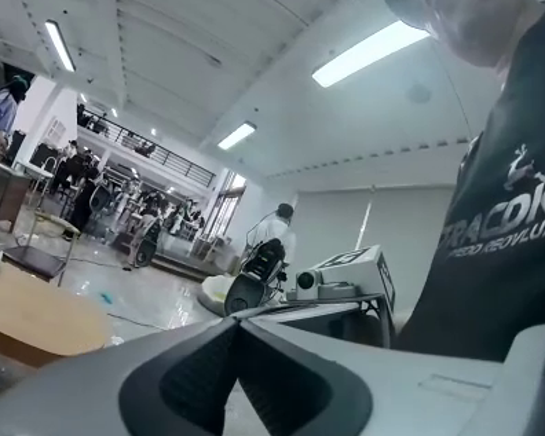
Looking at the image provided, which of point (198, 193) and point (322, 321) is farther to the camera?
point (198, 193)

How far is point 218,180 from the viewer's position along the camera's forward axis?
6.036m

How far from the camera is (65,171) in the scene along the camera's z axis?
344.8cm

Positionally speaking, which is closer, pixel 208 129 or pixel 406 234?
pixel 406 234

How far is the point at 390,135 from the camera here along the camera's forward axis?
239.8 centimetres

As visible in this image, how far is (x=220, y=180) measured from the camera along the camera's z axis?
6025 mm

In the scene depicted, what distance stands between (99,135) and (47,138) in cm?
204.6

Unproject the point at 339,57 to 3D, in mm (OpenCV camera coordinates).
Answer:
(522, -1152, 1282)

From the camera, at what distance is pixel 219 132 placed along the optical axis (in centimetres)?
375.3

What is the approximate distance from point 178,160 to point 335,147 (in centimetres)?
463.0

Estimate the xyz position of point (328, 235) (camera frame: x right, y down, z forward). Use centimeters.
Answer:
(93.8, 29.8, 349.2)

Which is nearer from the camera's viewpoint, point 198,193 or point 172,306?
point 172,306

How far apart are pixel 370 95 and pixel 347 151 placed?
121.2 cm

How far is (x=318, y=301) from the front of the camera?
185 millimetres

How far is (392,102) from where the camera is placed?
1.906 metres

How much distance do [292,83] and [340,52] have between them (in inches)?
38.49

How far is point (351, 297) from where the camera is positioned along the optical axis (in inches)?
6.80
